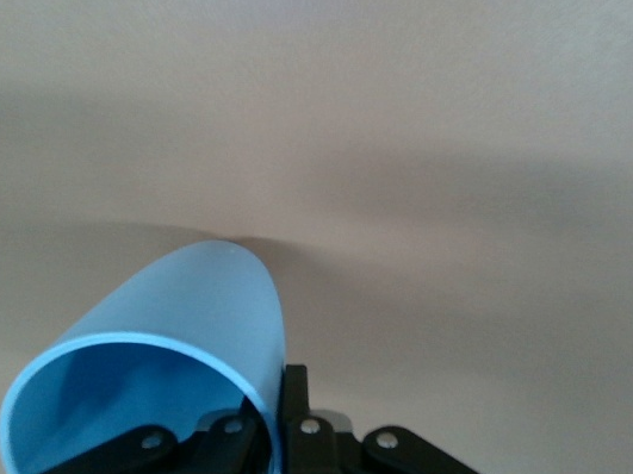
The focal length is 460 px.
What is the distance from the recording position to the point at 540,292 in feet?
0.798

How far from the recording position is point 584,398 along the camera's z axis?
0.878 ft

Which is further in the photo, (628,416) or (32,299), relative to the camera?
(628,416)

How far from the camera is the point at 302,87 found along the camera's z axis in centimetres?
20.8

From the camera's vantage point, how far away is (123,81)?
0.208 m

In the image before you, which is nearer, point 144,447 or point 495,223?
point 144,447

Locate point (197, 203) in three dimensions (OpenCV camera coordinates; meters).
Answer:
(-0.059, -0.017, 0.229)

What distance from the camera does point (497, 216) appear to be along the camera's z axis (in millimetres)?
229

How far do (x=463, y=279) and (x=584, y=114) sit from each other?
9.7 cm

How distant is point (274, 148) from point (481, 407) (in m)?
0.191

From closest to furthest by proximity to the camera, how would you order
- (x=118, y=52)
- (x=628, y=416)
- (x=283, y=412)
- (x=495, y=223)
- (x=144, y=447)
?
(x=144, y=447)
(x=283, y=412)
(x=118, y=52)
(x=495, y=223)
(x=628, y=416)

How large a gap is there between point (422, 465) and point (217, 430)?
51mm

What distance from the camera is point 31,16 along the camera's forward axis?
199 mm

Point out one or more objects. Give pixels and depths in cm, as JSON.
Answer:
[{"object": "cup", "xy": [186, 295], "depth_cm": 14.5}]

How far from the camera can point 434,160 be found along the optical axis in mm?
219

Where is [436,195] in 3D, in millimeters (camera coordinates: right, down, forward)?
(59, -20, 225)

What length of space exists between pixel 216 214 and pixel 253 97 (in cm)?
6.1

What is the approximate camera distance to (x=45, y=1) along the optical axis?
0.645ft
